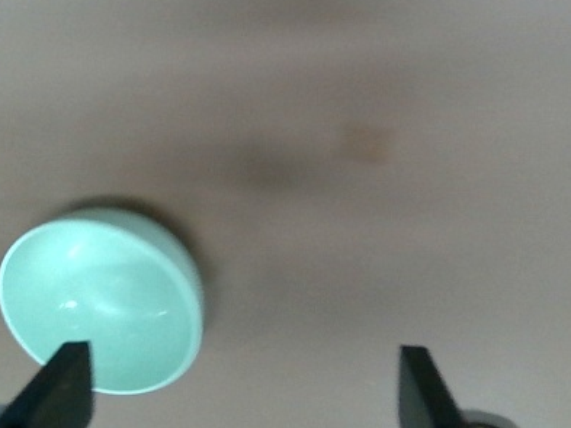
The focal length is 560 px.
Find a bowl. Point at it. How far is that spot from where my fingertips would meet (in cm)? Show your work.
Where the fingertips would meet: at (250, 359), depth ≈ 16.4 cm
Bowl: at (100, 276), depth ≈ 38.3 cm
Forward = object depth - fingertip depth = 38.3 - 16.4 = 21.9 cm
Right of the fingertips ≈ -11.6 cm
Down from the fingertips ≈ 2.3 cm
Distance = √(forward² + right² + down²) = √(21.9² + (-11.6)² + 2.3²) = 24.9 cm
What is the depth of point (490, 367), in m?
0.396
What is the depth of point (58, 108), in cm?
35.7
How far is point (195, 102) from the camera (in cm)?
34.4
